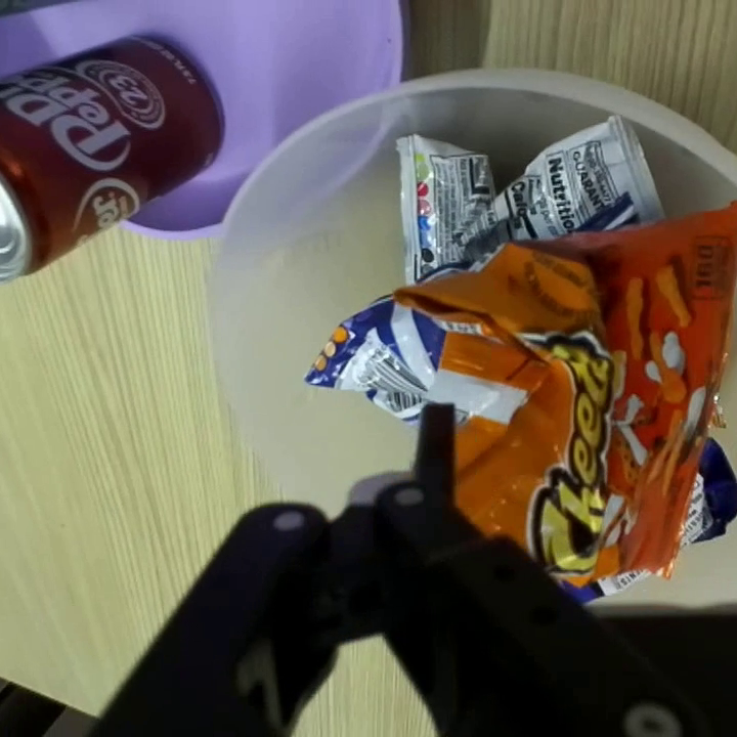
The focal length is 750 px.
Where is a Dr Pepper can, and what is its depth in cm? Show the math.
Pixel: (24, 162)
Opposite edges: (27, 71), (82, 240)
Size in pixels = √((82 - 27)² + (240 - 71)²) = 178 px
True size ≈ 5.5 cm
Depth = focal length · true size / size in pixels = 750 · 5.5 / 178 = 23.2 cm
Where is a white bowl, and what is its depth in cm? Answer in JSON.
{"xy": [310, 259], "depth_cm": 27.6}
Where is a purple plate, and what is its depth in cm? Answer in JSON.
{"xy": [292, 54], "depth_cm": 28.0}
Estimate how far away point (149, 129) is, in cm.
26.3
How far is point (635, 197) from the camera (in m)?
0.237
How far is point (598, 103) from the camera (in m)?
0.174
